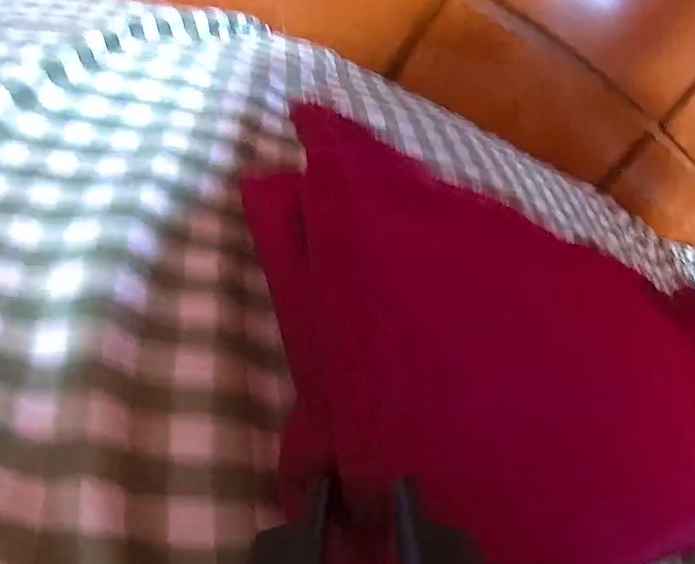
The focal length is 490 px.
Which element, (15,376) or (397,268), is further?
(397,268)

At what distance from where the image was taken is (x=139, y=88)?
280 millimetres

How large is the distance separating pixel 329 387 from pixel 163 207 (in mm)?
120

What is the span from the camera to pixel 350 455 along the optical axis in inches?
5.79

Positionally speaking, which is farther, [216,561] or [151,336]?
[151,336]

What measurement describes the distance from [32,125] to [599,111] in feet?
2.209

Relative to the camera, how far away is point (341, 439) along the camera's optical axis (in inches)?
5.95

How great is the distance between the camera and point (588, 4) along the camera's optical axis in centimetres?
49.4

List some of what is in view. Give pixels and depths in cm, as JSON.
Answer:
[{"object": "flat red cotton shirt", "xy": [484, 347], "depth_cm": 20.2}]

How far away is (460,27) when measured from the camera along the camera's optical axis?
523 millimetres

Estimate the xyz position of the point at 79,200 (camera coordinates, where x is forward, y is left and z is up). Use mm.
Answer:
(202, 122, 42)

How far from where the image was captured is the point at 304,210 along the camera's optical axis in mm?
226

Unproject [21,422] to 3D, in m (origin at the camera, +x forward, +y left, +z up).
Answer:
(0.123, 0.100, -0.038)

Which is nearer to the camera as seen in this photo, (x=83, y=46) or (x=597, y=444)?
(x=597, y=444)

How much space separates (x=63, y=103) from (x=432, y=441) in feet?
0.887

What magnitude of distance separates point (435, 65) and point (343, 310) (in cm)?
47.5

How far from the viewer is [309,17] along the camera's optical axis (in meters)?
0.502

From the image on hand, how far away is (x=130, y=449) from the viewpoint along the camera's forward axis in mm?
135
